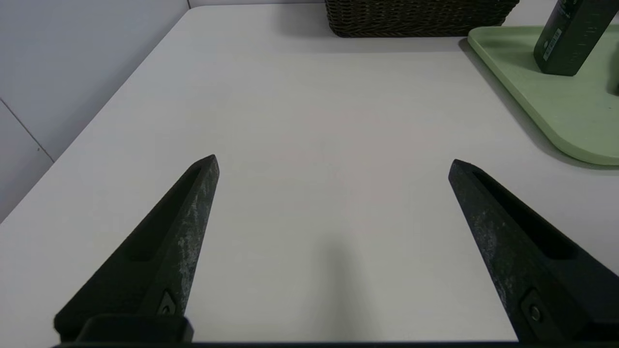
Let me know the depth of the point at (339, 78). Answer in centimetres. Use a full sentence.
The point at (339, 78) has a depth from the camera of 35.6 cm.
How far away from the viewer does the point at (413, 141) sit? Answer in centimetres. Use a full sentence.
The camera sees the point at (413, 141) at a depth of 27.2 cm.
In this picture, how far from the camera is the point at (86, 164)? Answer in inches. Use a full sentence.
From the lens, the point at (86, 164) is about 10.4 in away.
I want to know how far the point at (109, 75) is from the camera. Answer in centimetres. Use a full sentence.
The distance between the lens and the point at (109, 75) is 36.2 cm.
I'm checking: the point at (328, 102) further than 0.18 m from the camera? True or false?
True.
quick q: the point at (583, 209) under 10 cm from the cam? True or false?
False.
